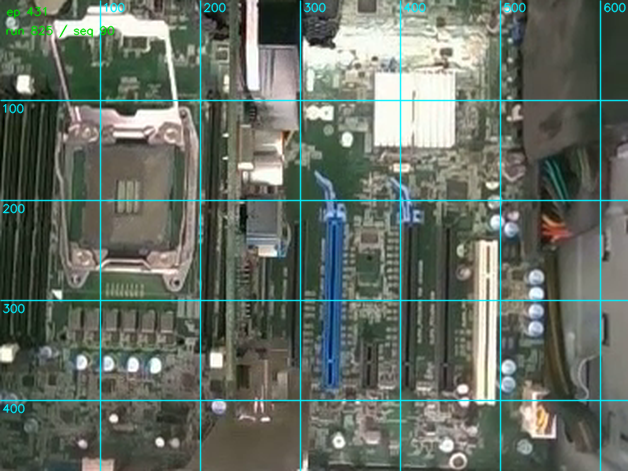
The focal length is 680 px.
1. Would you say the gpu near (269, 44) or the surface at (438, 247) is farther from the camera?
the surface at (438, 247)
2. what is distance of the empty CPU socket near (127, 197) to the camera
37.5 cm
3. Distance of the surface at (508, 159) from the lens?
37.1 cm
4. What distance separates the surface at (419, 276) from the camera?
37.0 cm
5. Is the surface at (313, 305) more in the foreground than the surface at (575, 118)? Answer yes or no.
no
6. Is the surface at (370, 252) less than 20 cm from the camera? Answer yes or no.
no
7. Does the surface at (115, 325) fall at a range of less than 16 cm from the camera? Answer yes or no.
no
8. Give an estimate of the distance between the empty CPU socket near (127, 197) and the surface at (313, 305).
12.0 cm
